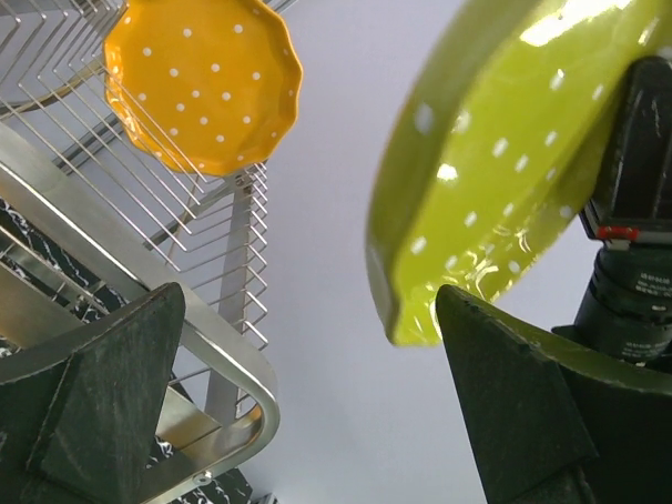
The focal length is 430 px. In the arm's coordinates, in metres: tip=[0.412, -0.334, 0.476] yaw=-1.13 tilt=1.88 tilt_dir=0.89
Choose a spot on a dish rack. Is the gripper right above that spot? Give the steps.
Dish rack: at (103, 231)
Going straight down, the gripper lands at: (313, 297)
Gap right in the picture ≈ -0.060 m
Gap up in the picture ≈ 0.006 m
Picture right, in the arm's axes = (cos(yaw), sin(yaw)) = (cos(-1.13), sin(-1.13)) = (0.427, -0.904)
Picture up, in the arm's axes = (-sin(yaw), cos(yaw)) = (0.904, 0.427)
Move = gap right × picture right + gap up × picture up = -0.060 × (0.427, -0.904) + 0.006 × (0.904, 0.427) = (-0.020, 0.057) m
Goal = tip + move = (0.412, -0.334) + (-0.020, 0.057) = (0.392, -0.277) m
Length of the move = √((-0.020)² + 0.057²) = 0.060 m
Lined up (within 0.02 m)? 0.060 ≥ 0.02, so no
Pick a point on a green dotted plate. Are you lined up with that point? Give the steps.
Green dotted plate: at (490, 164)
Going straight down, the gripper lands at: (313, 297)
Gap right in the picture ≈ 0.003 m
Gap up in the picture ≈ 0.023 m
Picture right, in the arm's axes = (cos(yaw), sin(yaw)) = (cos(-1.13), sin(-1.13)) = (0.427, -0.904)
Picture up, in the arm's axes = (-sin(yaw), cos(yaw)) = (0.904, 0.427)
Move = gap right × picture right + gap up × picture up = 0.003 × (0.427, -0.904) + 0.023 × (0.904, 0.427) = (0.022, 0.007) m
Goal = tip + move = (0.412, -0.334) + (0.022, 0.007) = (0.434, -0.327) m
Length of the move = √(0.022² + 0.007²) = 0.023 m
Lined up (within 0.02 m)? 0.023 ≥ 0.02, so no
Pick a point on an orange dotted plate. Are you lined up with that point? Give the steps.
Orange dotted plate: at (204, 71)
Going straight down, the gripper lands at: (313, 297)
Gap right in the picture ≈ -0.140 m
Gap up in the picture ≈ 0.341 m
Picture right, in the arm's axes = (cos(yaw), sin(yaw)) = (cos(-1.13), sin(-1.13)) = (0.427, -0.904)
Picture up, in the arm's axes = (-sin(yaw), cos(yaw)) = (0.904, 0.427)
Move = gap right × picture right + gap up × picture up = -0.140 × (0.427, -0.904) + 0.341 × (0.904, 0.427) = (0.248, 0.272) m
Goal = tip + move = (0.412, -0.334) + (0.248, 0.272) = (0.660, -0.062) m
Length of the move = √(0.248² + 0.272²) = 0.368 m
Lined up (within 0.02 m)? 0.368 ≥ 0.02, so no
